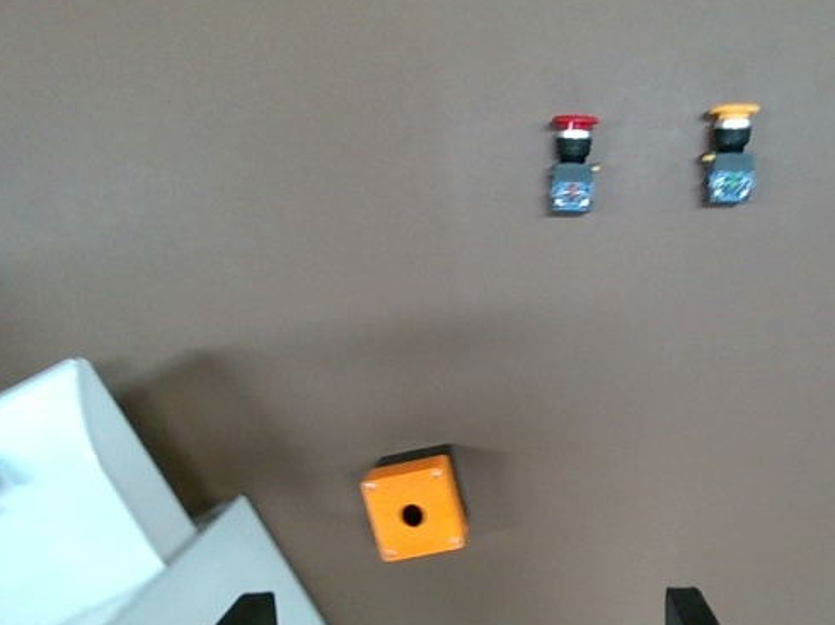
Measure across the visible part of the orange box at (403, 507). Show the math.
Actual size ≈ 8.1 cm
Edge pixels: (369, 515), (458, 495)
Apparent size = sqrt((458 - 369)^2 + (515 - 495)^2) = 91 px
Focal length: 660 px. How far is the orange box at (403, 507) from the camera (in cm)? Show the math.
Distance = focal length * actual size / apparent size = 660 * 8.1 / 91 = 58.7 cm
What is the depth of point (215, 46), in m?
0.554
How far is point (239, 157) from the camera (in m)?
0.574
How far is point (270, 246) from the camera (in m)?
0.590
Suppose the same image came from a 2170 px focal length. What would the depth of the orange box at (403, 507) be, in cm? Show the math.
Distance = focal length * actual size / apparent size = 2170 * 8.1 / 91 = 193.2 cm
